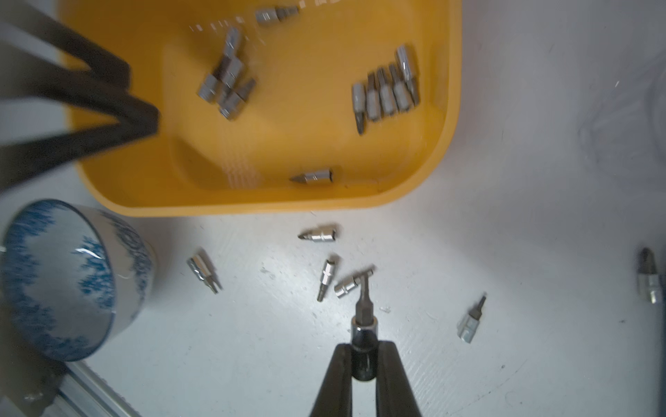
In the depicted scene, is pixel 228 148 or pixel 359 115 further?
pixel 228 148

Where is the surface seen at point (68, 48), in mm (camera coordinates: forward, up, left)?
(109, 72, 127)

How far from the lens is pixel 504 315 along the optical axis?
0.175 meters

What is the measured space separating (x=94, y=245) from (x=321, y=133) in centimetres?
22.2

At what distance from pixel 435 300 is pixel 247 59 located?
23.6 centimetres

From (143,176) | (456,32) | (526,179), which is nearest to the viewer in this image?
(456,32)

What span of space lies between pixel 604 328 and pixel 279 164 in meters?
0.266

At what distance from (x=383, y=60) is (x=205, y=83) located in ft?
0.479

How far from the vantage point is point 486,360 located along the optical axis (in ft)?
0.585

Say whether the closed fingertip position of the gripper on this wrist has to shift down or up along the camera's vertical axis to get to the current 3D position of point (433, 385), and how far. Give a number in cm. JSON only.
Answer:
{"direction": "down", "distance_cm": 7.6}

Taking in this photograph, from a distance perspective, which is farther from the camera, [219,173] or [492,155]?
[219,173]

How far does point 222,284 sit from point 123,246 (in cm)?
7.6

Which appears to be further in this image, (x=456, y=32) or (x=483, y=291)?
(x=483, y=291)

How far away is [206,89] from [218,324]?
0.193 meters

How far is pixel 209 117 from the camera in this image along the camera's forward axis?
20.0 centimetres

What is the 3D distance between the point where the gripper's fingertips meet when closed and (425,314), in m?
0.110

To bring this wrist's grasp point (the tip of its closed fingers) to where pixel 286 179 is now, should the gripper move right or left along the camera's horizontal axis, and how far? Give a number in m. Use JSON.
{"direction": "left", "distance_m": 0.050}

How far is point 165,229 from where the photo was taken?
21.7cm

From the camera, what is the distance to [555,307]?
0.555ft

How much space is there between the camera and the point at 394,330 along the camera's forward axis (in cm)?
18.7

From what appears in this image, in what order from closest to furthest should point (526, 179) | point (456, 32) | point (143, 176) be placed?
point (456, 32) → point (526, 179) → point (143, 176)

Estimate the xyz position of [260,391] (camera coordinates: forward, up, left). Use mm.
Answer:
(211, -150, 74)

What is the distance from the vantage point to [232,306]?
0.691 ft

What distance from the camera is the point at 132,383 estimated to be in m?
0.237

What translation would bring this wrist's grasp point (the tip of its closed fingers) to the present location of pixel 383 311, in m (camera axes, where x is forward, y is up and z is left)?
(0.094, -0.022, -0.029)

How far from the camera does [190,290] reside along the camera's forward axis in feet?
0.711

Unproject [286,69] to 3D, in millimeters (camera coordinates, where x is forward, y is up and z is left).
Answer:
(187, 108, 45)
